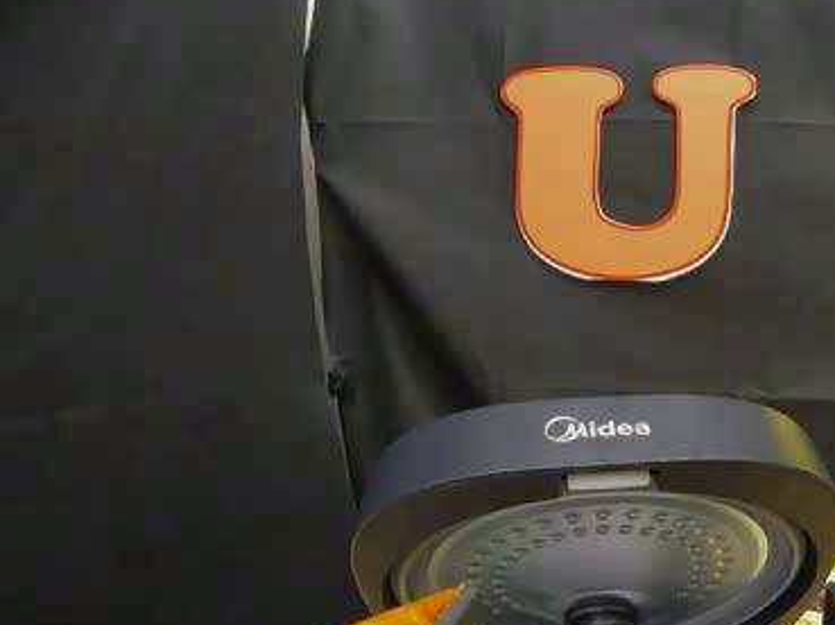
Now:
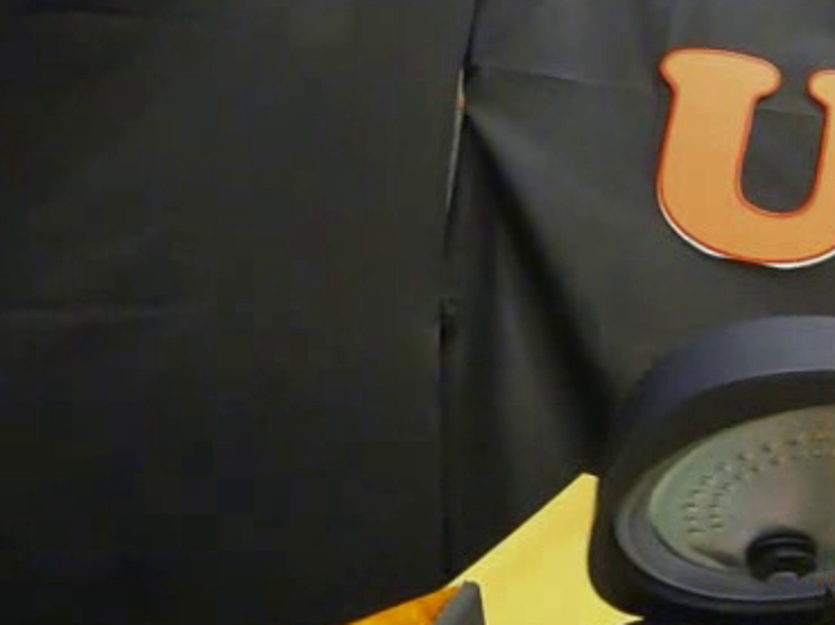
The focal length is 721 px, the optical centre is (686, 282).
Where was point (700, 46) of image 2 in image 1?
[538, 64]
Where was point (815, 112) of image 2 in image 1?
[665, 113]
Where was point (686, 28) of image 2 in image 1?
[522, 48]
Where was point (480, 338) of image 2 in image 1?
[380, 393]
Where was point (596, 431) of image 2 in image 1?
hidden
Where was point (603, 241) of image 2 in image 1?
[474, 281]
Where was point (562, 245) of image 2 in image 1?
[435, 290]
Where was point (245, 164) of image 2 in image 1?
[108, 260]
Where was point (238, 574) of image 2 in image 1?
out of view
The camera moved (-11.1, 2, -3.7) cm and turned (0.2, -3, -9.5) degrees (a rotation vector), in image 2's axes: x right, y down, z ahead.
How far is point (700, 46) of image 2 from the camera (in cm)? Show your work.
In image 1: (538, 64)
Lens distortion: too large to triangulate
Estimated depth ≈ 92.2 cm
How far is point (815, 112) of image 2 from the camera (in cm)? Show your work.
In image 1: (665, 113)
Lens distortion: too large to triangulate
Estimated depth ≈ 89.4 cm
